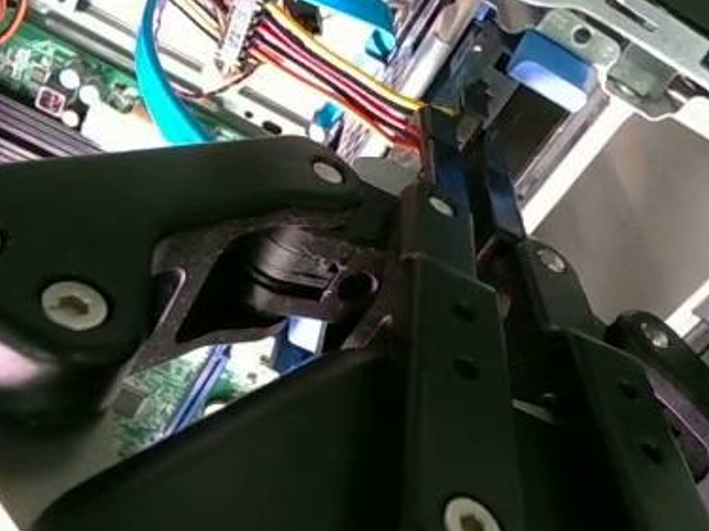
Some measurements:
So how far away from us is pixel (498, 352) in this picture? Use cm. 8.8 centimetres
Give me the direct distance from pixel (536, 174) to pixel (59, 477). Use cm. 12.4 centimetres
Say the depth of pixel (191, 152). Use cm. 10.0 centimetres
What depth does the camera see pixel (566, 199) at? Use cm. 30.8 centimetres
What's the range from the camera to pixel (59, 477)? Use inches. 2.8 inches
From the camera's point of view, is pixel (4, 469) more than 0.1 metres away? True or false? False
